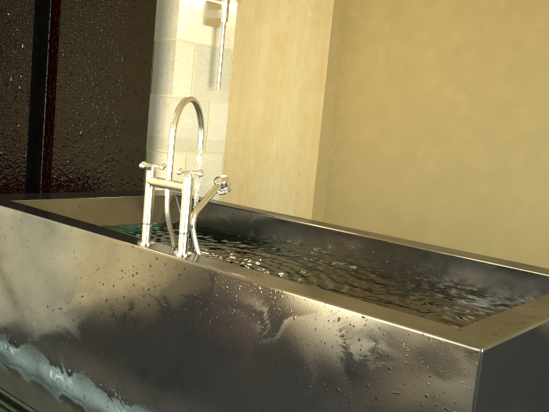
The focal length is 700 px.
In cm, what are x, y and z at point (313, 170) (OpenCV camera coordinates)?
(30, -28, 552)

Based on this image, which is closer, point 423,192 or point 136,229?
point 136,229

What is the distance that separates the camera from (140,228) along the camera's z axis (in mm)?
2996

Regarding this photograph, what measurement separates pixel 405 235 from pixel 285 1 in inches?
75.9

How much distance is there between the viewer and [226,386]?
6.08 ft

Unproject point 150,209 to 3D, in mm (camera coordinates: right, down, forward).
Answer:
(-376, 10, 2085)

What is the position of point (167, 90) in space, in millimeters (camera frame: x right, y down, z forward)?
(-597, -643, 3848)

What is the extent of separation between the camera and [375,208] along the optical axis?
5437 millimetres

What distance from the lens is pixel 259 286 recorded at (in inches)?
69.6

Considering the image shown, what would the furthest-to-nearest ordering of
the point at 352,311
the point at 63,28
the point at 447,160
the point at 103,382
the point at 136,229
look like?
the point at 447,160 > the point at 63,28 > the point at 136,229 > the point at 103,382 > the point at 352,311

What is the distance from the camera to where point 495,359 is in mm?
1467

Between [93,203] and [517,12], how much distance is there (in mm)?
3204

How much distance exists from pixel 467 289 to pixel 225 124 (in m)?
2.14

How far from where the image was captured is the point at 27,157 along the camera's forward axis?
139 inches

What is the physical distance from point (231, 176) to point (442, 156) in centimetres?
153

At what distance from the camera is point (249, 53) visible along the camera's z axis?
186 inches

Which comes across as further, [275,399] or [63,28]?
[63,28]

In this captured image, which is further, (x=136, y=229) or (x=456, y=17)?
(x=456, y=17)

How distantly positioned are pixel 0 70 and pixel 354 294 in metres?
1.90

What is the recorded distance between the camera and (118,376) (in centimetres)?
215

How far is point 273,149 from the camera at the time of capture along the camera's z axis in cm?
509

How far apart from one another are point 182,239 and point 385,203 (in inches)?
140

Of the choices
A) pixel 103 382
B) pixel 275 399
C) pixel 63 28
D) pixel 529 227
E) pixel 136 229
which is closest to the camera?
pixel 275 399
